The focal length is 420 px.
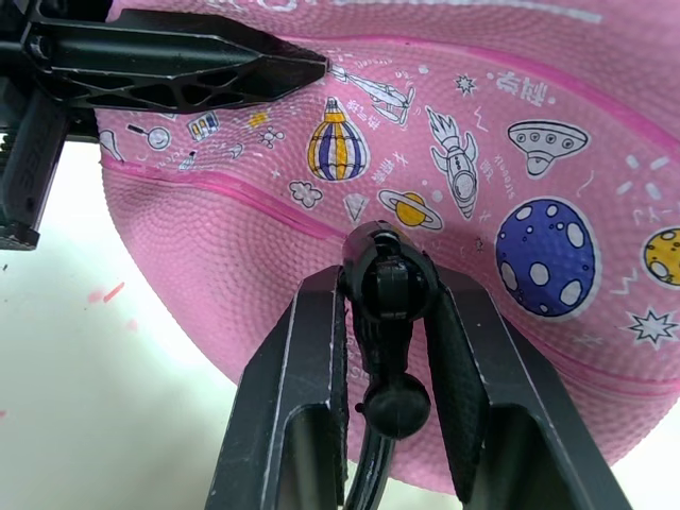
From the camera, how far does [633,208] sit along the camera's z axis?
0.076 m

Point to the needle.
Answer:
(380, 288)

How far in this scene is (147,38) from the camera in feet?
0.332

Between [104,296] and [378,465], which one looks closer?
[378,465]

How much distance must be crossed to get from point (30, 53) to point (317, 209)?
0.259 ft

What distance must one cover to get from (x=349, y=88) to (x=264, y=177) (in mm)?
35

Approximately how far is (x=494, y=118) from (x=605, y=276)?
41 mm

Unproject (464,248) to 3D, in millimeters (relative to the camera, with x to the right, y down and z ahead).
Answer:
(33, -1, 110)

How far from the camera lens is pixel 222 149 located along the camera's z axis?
123 millimetres

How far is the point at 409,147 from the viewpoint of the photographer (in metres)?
0.113

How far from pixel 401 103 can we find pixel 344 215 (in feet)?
0.113

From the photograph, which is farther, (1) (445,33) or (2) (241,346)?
(2) (241,346)

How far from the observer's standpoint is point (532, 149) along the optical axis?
0.296 ft

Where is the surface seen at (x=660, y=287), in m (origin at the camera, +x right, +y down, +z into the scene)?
(0.058, 0.006, 0.075)

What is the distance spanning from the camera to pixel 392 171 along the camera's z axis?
117 mm

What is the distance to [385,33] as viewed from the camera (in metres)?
0.097

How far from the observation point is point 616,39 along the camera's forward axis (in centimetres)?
6.8

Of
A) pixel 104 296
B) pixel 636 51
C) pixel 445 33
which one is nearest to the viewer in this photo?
pixel 636 51
